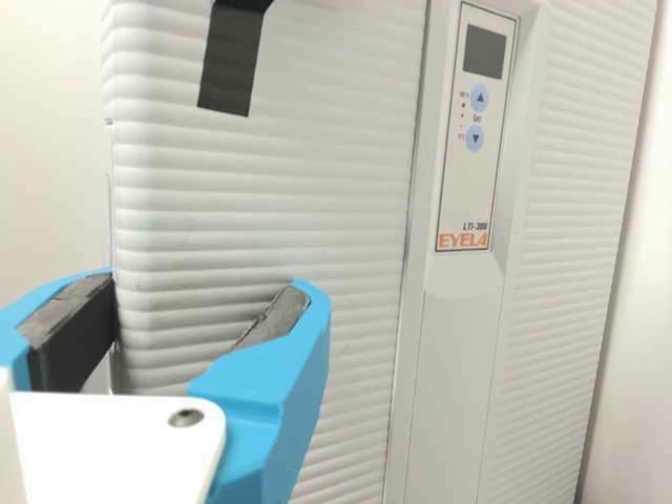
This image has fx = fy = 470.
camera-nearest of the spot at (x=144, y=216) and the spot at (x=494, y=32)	the spot at (x=144, y=216)
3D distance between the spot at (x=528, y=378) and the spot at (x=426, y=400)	6.8 cm
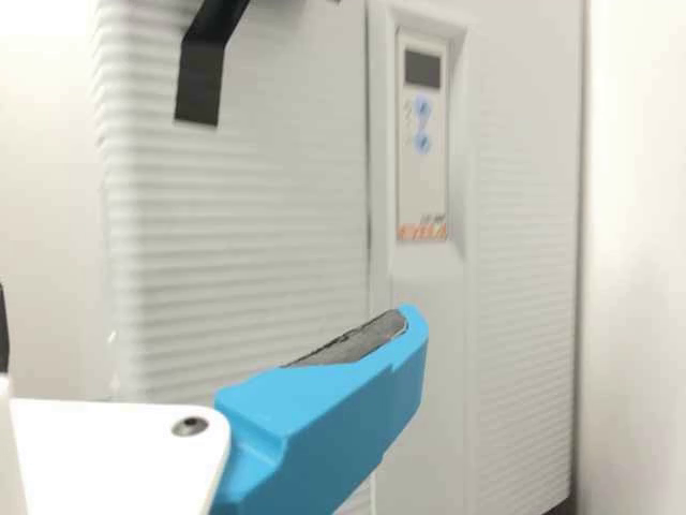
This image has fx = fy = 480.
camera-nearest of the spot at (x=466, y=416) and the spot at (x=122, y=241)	the spot at (x=122, y=241)
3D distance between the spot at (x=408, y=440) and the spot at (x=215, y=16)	21.0 cm
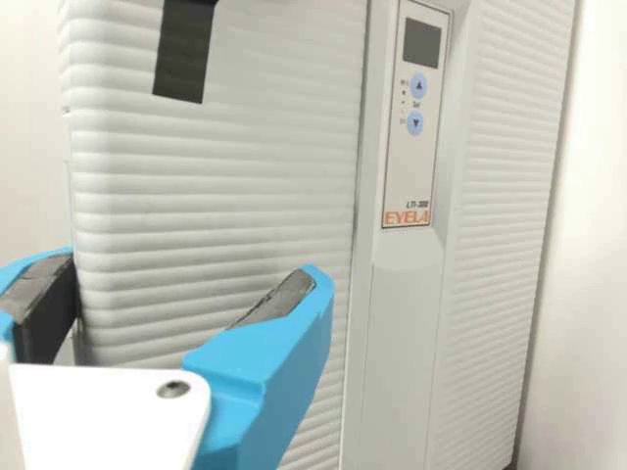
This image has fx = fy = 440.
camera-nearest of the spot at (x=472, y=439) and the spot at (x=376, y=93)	the spot at (x=376, y=93)
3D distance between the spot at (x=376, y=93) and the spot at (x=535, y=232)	14.8 cm
